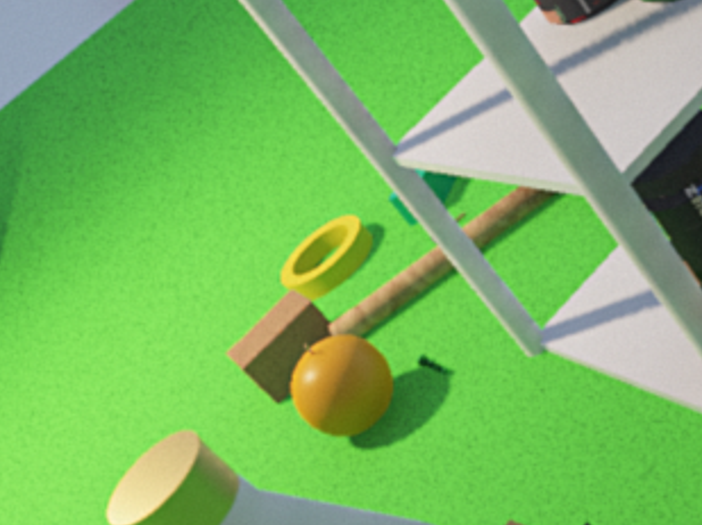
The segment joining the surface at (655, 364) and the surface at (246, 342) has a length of 0.439 m.
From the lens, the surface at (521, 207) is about 0.928 m away.
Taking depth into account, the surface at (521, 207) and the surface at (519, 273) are 0.078 m apart.
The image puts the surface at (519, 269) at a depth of 0.882 m.
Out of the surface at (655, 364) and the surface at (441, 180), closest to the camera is the surface at (655, 364).
